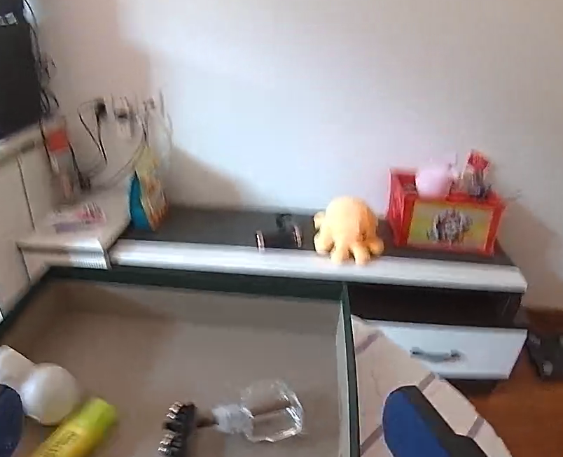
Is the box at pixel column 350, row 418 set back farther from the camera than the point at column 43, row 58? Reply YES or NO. NO
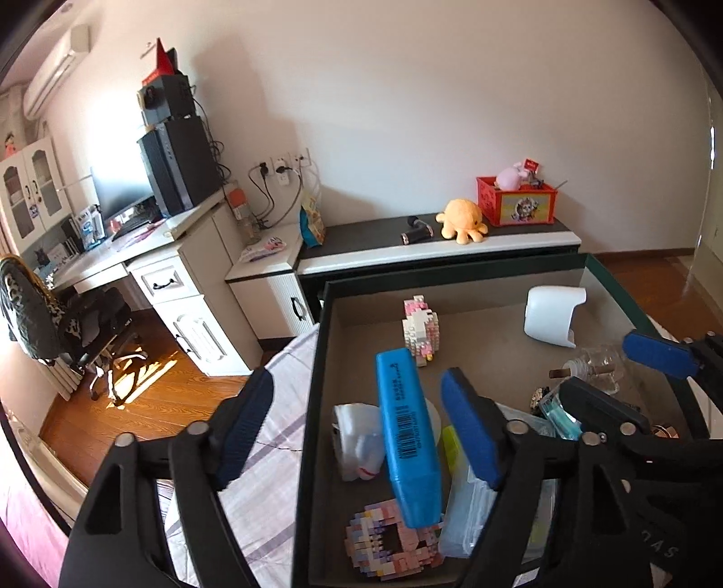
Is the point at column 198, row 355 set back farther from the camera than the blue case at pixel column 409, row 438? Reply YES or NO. YES
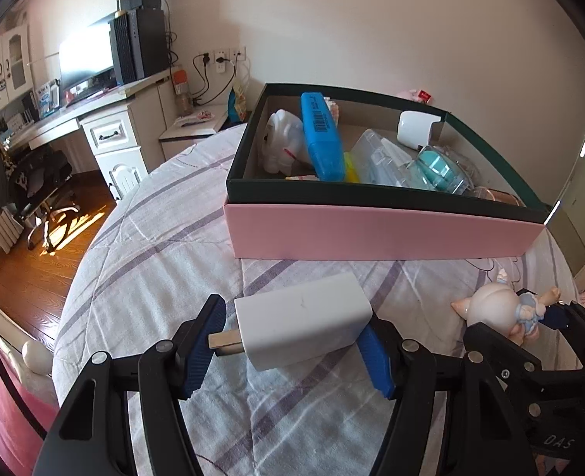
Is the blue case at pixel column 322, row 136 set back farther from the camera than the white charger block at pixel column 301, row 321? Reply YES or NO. YES
